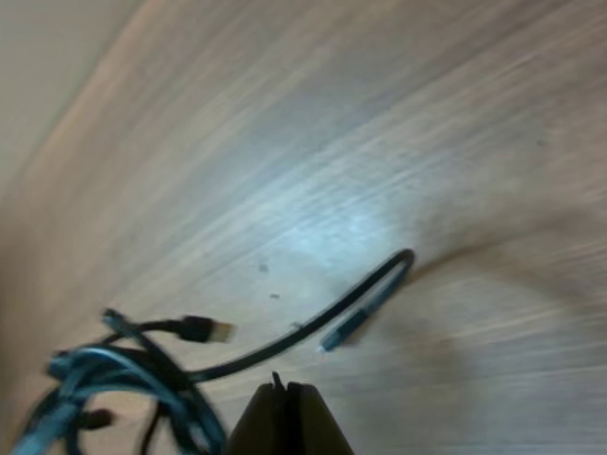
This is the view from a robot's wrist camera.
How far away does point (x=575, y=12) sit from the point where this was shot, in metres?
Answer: 0.240 m
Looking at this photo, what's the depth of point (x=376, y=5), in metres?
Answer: 0.309 m
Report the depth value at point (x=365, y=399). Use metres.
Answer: 0.347 m
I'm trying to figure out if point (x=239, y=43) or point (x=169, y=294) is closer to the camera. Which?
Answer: point (x=239, y=43)
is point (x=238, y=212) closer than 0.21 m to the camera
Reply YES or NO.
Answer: NO
